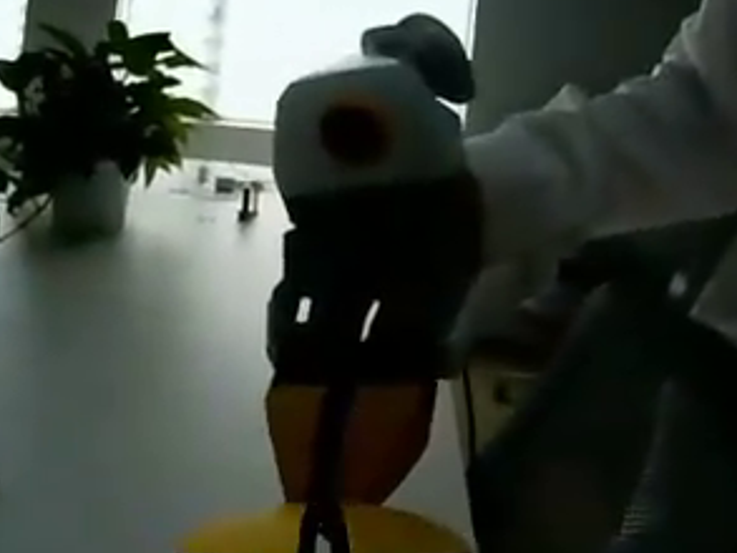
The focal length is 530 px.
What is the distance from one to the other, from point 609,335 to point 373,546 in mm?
254

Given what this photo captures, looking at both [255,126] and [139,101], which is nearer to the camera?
[139,101]

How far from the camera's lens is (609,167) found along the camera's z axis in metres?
0.279

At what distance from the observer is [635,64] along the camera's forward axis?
6.966 ft

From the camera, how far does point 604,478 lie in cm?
26.6

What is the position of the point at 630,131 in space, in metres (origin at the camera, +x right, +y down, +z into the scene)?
(0.156, -0.084, 0.278)

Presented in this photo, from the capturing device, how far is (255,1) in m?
2.236

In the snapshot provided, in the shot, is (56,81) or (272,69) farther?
(272,69)

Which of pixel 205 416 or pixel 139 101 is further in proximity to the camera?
pixel 139 101

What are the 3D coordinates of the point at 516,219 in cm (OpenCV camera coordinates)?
(8.0, -3.0, 27.5)

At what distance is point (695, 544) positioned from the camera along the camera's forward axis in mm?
188

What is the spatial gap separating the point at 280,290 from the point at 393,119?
0.080m

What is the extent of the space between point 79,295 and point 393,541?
57.5 centimetres

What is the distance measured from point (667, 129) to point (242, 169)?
1.662 m

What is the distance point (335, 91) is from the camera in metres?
0.185

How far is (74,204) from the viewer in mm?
753

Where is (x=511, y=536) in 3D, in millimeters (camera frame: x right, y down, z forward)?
(94, 164, 298)

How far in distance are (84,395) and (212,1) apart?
7.936 ft

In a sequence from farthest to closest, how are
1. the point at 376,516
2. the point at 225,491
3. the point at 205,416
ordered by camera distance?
the point at 205,416
the point at 225,491
the point at 376,516

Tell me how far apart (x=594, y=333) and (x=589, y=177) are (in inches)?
3.88

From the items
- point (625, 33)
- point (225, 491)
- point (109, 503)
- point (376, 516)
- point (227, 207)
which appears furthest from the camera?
point (625, 33)

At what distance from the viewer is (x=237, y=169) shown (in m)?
1.759

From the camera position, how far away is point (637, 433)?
0.260m
